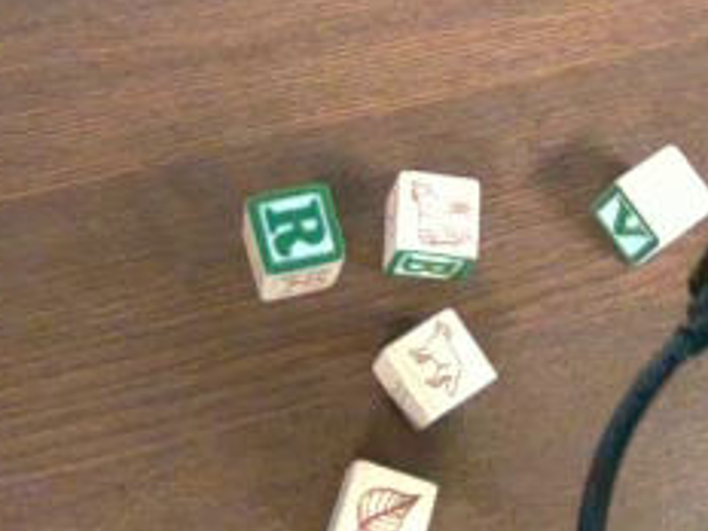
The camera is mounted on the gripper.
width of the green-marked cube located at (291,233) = 33 millimetres.
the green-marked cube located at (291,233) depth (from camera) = 348 millimetres.
